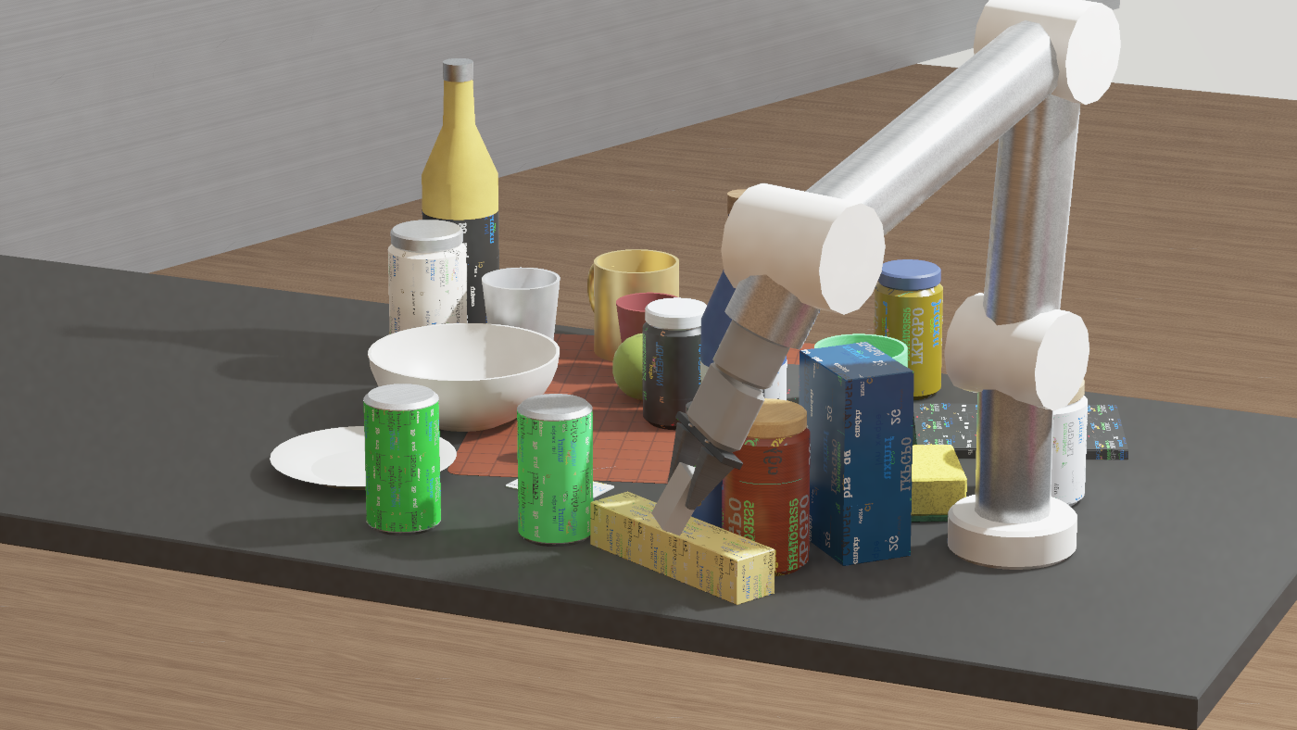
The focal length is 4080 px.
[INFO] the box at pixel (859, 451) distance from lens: 3.49 m
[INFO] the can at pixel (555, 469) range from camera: 3.54 m
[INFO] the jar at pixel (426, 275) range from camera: 3.96 m
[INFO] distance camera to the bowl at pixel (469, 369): 3.96 m
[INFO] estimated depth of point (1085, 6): 3.41 m
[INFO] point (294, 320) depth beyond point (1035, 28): 0.81 m
